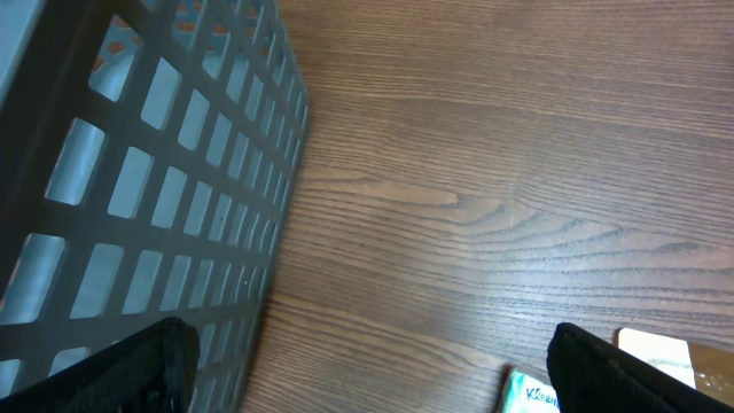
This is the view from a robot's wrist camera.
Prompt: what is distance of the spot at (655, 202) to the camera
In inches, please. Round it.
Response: 12in

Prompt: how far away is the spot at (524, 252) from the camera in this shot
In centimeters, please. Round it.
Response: 31cm

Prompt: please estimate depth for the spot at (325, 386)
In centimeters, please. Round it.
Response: 31cm

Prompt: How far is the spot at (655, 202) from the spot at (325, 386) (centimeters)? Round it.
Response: 31cm

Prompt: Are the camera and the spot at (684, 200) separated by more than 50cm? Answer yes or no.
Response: no

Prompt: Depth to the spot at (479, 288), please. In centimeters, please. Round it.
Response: 31cm

